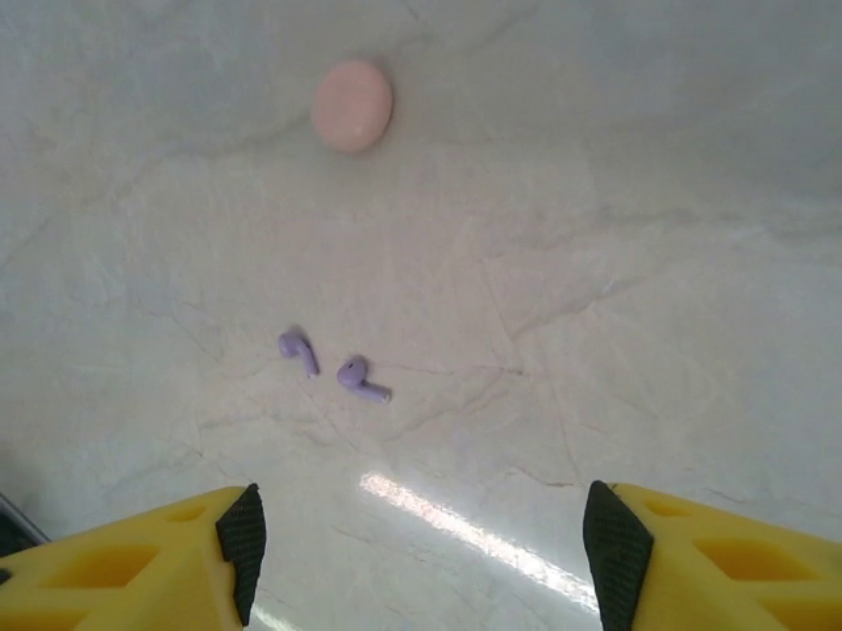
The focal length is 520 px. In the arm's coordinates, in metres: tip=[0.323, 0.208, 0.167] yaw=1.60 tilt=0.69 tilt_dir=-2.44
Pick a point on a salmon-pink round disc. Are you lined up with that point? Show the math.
Salmon-pink round disc: at (353, 104)
Going straight down, the gripper lands at: (584, 412)
Gap right in the picture ≈ -0.112 m
Gap up in the picture ≈ 0.162 m
Picture right, in the arm's axes = (cos(yaw), sin(yaw)) = (cos(1.60), sin(1.60)) = (-0.029, 1.000)
Picture up, in the arm's axes = (-sin(yaw), cos(yaw)) = (-1.000, -0.029)
Move = gap right * picture right + gap up * picture up = -0.112 * (-0.029, 1.000) + 0.162 * (-1.000, -0.029) = (-0.159, -0.117) m
Goal = tip + move = (0.323, 0.208) + (-0.159, -0.117) = (0.164, 0.091) m
Distance to move = sqrt((-0.159)^2 + (-0.117)^2) = 0.197 m
Lined up (within 0.02 m)? 0.197 >= 0.02, so no
